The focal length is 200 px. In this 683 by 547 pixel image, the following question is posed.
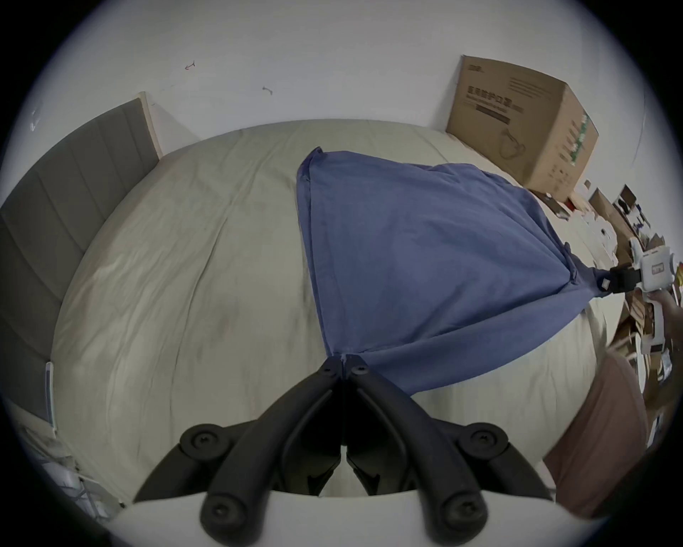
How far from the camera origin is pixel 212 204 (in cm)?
31.2

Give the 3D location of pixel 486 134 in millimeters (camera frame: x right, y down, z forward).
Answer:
(648, -628, 609)

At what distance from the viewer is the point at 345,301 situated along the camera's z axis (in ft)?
0.658

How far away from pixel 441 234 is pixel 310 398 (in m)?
0.259

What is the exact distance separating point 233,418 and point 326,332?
0.122 m

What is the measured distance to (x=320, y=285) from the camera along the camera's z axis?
0.213 metres

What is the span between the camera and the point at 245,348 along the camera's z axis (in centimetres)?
17.4

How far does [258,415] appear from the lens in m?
0.139

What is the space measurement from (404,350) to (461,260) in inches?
5.75

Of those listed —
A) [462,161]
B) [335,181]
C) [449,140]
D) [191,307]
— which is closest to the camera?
[191,307]

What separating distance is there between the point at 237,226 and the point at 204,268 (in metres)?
0.083

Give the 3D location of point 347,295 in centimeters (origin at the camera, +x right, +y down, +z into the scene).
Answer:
(0.6, 2.1, 20.4)

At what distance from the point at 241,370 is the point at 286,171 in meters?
0.380

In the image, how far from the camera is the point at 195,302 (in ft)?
0.649

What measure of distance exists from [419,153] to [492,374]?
0.581m

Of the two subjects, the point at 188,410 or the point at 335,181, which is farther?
the point at 335,181

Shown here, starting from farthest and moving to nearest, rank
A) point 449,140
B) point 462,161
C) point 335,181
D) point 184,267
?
point 449,140, point 462,161, point 335,181, point 184,267

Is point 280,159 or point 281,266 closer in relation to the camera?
point 281,266

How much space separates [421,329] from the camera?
0.587ft

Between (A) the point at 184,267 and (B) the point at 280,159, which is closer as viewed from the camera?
(A) the point at 184,267

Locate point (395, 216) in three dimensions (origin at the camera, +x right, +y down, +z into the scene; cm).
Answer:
(7.5, -8.1, 27.1)

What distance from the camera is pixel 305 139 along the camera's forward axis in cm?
52.4

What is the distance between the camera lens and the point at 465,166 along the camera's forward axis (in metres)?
0.418
